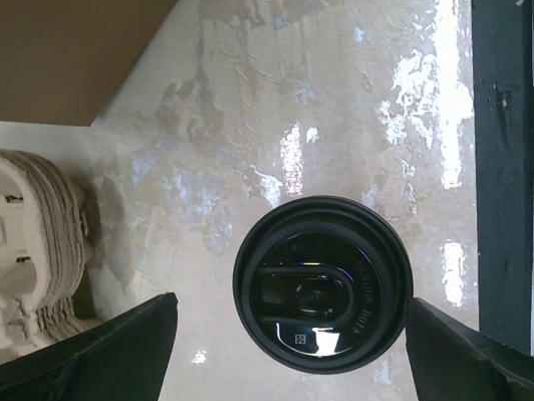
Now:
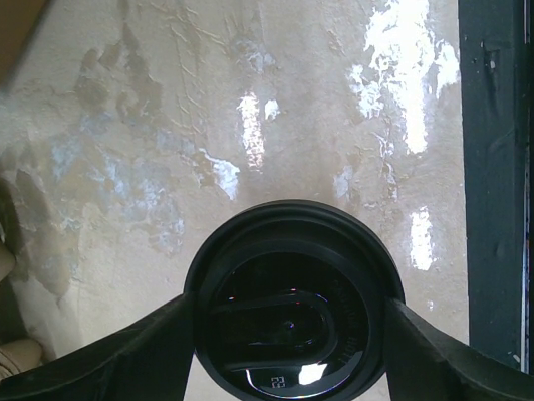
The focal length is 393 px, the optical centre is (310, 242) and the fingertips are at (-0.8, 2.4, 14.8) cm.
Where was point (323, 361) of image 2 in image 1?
[339, 327]
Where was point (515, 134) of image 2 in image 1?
[524, 163]
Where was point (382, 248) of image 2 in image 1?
[402, 247]
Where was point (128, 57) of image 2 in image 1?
[200, 90]
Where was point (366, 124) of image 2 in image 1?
[391, 149]
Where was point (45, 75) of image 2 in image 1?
[134, 103]
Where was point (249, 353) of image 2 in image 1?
[281, 311]
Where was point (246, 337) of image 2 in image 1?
[280, 297]
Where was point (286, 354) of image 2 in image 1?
[310, 317]
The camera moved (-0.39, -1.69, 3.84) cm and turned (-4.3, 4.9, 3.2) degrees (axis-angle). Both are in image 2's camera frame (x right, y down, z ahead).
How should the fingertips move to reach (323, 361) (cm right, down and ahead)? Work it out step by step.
In image 1: (339, 327)
Lens distortion: small
Without the rotation = (339, 327) rotated by (4.3, -4.9, -3.2) degrees = (309, 296)
Disparity in y = 296 - 361 = -65 px
Pixels from centre = 296 - 242 = 54 px
Depth = (focal length * move down - pixels from centre * move ahead) / disparity = (393 * (-1.69) - 54 * 3.84) / (-65) = (-664.17 - 207.36) / (-65) = -871.53 / (-65) = 13.4 cm
Right of the camera = (x - centre x) * depth / focal length = (323 - 310) * 13.4 / 393 = 0.4 cm
Down from the camera = (y - centre y) * depth / focal length = (361 - 242) * 13.4 / 393 = 4.1 cm
From the fingertips = (right, down, depth) - fingertips = (0.4, 4.1, 13.4) - (-0.8, 2.4, 14.8) = (1.2, 1.7, -1.4) cm
Between the fingers? yes
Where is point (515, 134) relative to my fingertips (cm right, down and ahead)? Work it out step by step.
In image 1: (524, 163)
Lens distortion: small
Without the rotation = (524, 163) rotated by (4.3, -4.9, -3.2) degrees = (480, 125)
Disparity in x = 480 - 515 = -35 px
Pixels from centre = 480 - 310 = 170 px
Depth = (focal length * move right - pixels from centre * move ahead) / disparity = (393 * (-0.39) - 170 * 3.84) / (-35) = (-153.27 - 652.8) / (-35) = -806.07 / (-35) = 23.0 cm
Right of the camera = (x - centre x) * depth / focal length = (515 - 310) * 23.0 / 393 = 12.0 cm
Down from the camera = (y - centre y) * depth / focal length = (134 - 242) * 23.0 / 393 = -6.3 cm
From the fingertips = (right, down, depth) - fingertips = (12.0, -6.3, 23.0) - (-0.8, 2.4, 14.8) = (12.8, -8.7, 8.2) cm
Between the fingers? no
